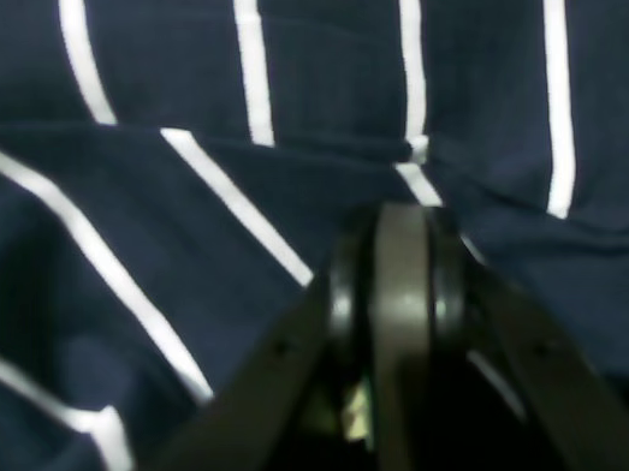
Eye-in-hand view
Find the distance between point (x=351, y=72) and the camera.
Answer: That's 14.3 centimeters.
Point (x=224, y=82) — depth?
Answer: I'd say 14.7 centimeters.
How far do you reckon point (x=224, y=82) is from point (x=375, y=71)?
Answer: It comes to 3.2 centimeters.
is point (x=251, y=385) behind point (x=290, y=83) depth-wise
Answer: no
